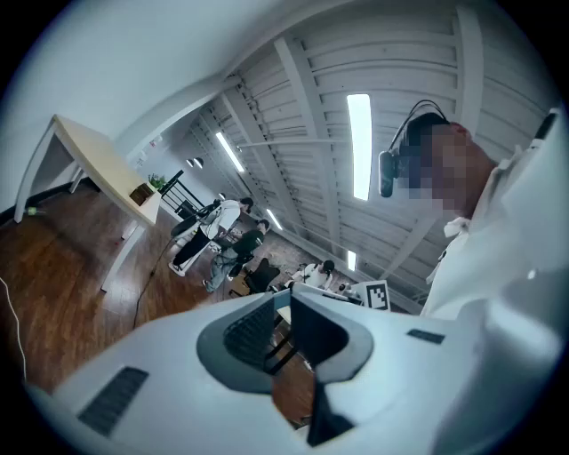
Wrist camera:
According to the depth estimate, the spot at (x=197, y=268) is 2.27 metres from the camera.
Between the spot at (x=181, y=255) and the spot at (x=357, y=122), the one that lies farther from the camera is the spot at (x=181, y=255).
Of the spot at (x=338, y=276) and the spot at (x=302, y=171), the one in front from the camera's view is the spot at (x=302, y=171).
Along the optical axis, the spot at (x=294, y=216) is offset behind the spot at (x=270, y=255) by 1.50 metres.
